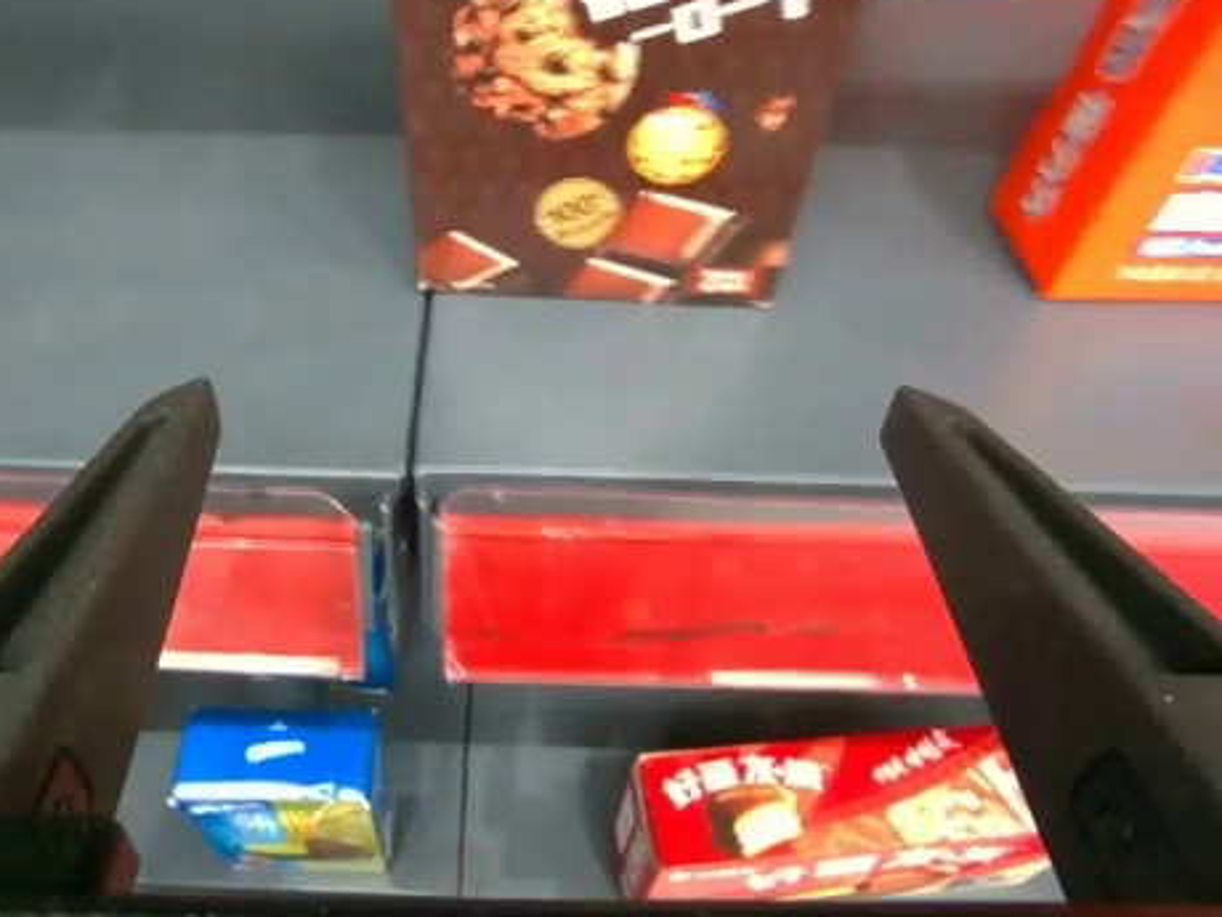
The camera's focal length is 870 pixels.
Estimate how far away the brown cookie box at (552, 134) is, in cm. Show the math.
True size ≈ 9.3 cm
Edge pixels: (407, 134), (822, 134)
Apparent size = 822 - 407 = 415 px
Distance from the camera = focal length * true size / apparent size = 870 * 9.3 / 415 = 19.5 cm
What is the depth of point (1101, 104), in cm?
21.1
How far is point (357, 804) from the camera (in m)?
0.437
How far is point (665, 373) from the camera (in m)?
0.218
